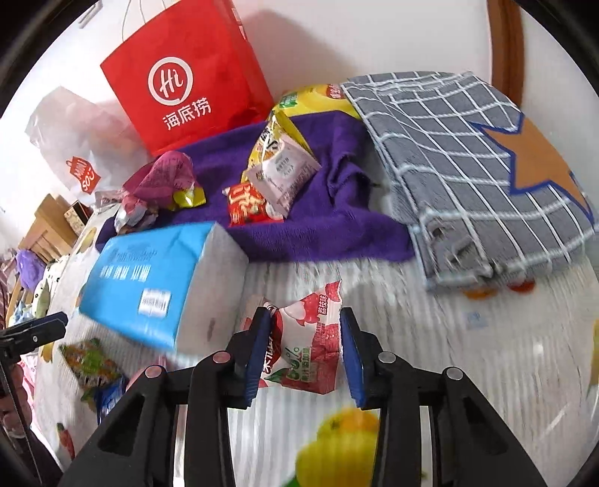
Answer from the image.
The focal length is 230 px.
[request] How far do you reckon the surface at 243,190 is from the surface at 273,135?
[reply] The distance of the surface at 243,190 from the surface at 273,135 is about 6.8 centimeters.
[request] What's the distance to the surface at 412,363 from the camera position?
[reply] The distance between the lens and the surface at 412,363 is 11.6 centimeters.
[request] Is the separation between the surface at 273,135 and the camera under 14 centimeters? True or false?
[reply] false
